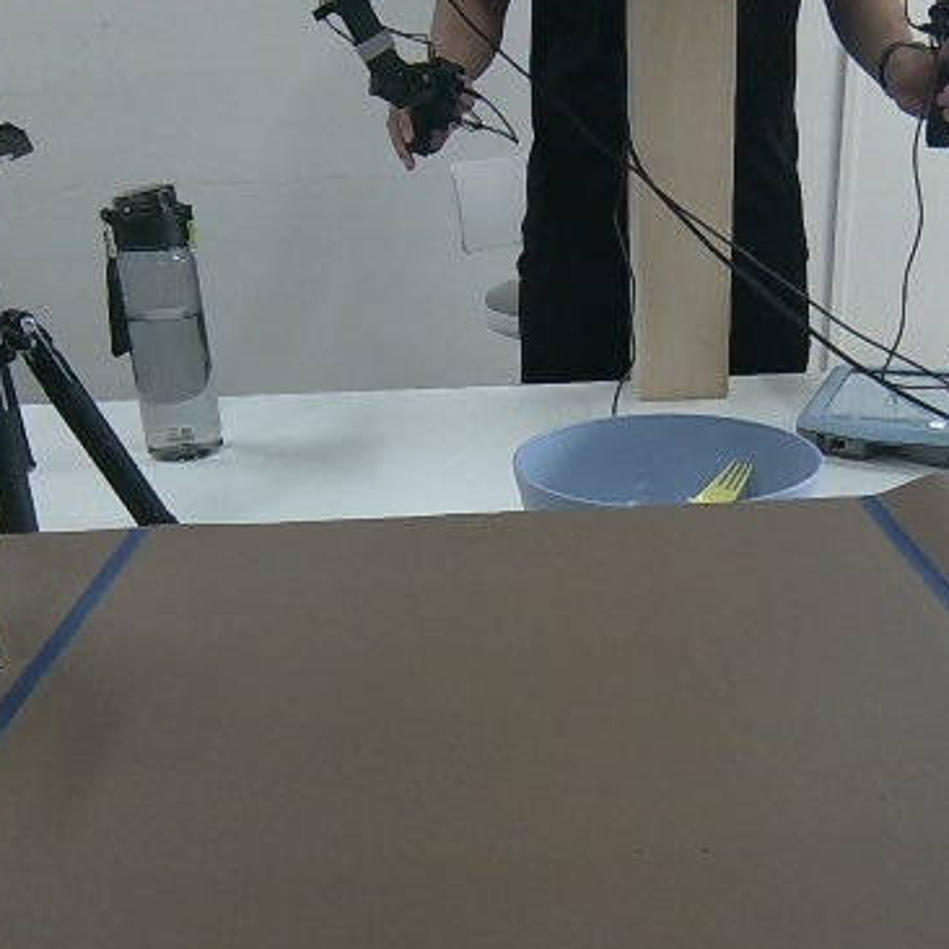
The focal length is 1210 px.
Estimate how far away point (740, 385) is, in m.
1.286
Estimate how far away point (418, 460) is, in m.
1.079
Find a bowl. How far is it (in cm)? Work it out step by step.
Location: (610, 460)
Opposite edges: (514, 464), (820, 454)
Size in the image = √((820 - 514)² + (464 - 454)²) = 306 px
Real size ≈ 19.7 cm
Depth = focal length · real size / size in the image = 1210 · 19.7 / 306 = 77.9 cm
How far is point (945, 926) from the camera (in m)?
0.351
